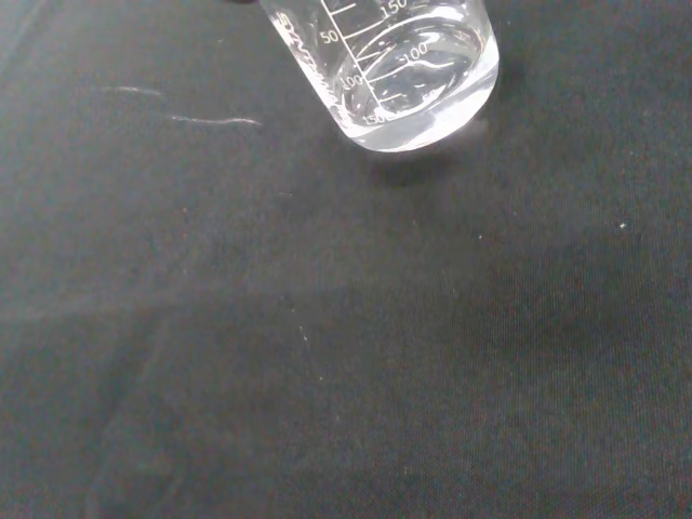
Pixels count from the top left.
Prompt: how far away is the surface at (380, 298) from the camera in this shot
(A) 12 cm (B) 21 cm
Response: (B) 21 cm

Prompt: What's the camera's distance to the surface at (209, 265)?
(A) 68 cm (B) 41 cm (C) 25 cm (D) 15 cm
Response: (C) 25 cm

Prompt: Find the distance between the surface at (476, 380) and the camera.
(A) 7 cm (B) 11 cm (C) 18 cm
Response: (C) 18 cm

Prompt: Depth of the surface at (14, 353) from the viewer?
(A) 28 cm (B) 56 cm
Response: (A) 28 cm

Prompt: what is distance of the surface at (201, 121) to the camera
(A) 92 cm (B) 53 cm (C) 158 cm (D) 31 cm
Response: (D) 31 cm

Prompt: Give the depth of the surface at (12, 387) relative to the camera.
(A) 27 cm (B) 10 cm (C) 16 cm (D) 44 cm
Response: (A) 27 cm

